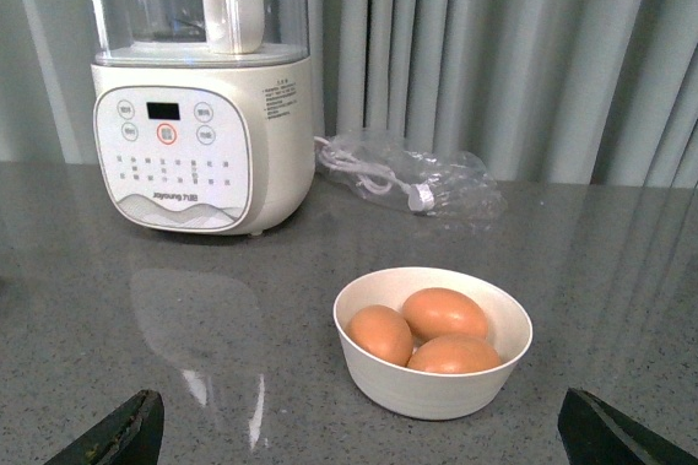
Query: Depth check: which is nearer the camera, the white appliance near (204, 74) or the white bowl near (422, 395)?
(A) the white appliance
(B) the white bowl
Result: (B)
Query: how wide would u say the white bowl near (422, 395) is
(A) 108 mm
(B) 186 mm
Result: (A)
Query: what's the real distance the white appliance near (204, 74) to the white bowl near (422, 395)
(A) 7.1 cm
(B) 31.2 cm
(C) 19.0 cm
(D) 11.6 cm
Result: (B)
